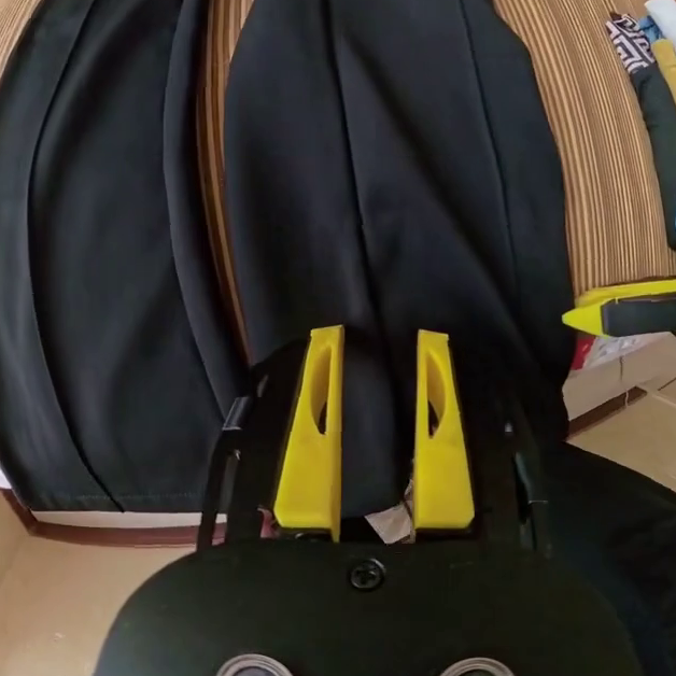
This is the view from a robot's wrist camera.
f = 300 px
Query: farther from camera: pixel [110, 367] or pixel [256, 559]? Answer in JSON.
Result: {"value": "pixel [110, 367]"}
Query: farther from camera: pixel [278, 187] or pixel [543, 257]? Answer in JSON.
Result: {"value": "pixel [543, 257]"}
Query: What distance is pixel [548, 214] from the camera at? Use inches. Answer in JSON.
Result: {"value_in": 5}
